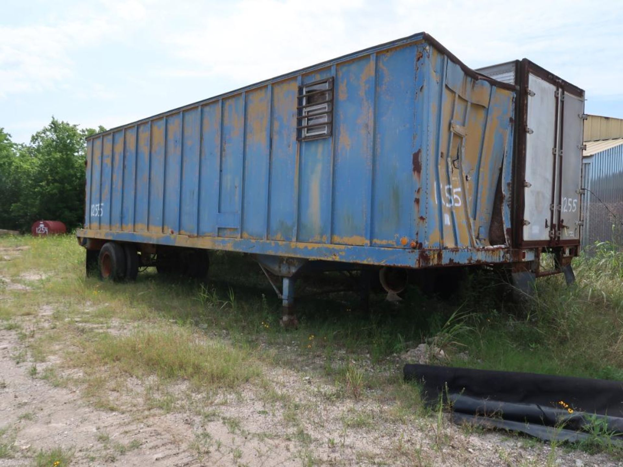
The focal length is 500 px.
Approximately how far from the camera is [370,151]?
5.05m

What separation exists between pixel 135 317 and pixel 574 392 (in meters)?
5.41

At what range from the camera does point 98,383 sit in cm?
418

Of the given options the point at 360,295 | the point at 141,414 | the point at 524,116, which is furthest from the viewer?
the point at 360,295

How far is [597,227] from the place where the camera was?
1113cm

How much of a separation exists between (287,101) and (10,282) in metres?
7.32

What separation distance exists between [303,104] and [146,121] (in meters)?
4.26

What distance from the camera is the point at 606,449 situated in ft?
10.2

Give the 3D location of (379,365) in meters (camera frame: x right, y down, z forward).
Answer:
(0.66, 1.29, 4.86)

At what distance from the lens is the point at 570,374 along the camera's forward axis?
4352 millimetres

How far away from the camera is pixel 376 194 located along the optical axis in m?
4.98

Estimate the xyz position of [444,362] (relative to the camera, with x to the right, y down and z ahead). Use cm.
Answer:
(126, 122, 469)

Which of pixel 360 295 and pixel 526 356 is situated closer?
pixel 526 356

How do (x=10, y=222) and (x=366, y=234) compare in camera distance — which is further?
(x=10, y=222)

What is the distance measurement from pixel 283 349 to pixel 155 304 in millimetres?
3055

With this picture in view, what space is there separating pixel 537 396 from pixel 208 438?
2.39 meters

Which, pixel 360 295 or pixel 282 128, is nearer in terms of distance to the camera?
pixel 282 128

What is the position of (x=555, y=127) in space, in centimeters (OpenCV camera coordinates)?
(311, -135, 632)

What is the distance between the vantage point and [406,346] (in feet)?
17.5

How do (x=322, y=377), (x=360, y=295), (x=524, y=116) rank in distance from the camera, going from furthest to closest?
(x=360, y=295) > (x=524, y=116) > (x=322, y=377)

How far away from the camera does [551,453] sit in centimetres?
293

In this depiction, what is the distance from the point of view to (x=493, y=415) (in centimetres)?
352

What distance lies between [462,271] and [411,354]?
2.02m
